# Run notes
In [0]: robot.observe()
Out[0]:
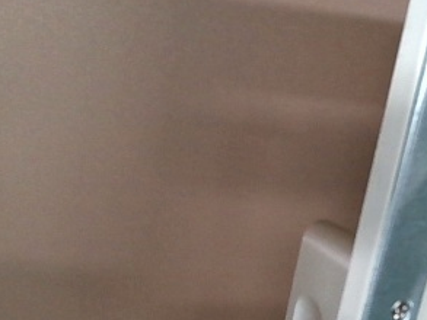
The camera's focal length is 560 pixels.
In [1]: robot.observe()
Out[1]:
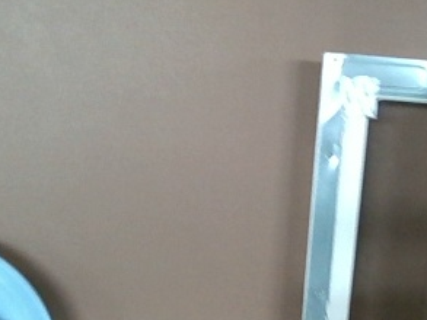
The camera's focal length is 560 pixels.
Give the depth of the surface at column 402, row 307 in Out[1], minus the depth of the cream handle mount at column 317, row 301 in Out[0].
0.361 metres
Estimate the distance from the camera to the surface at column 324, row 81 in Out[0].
0.230 metres
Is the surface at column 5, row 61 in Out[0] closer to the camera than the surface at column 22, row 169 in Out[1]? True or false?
true
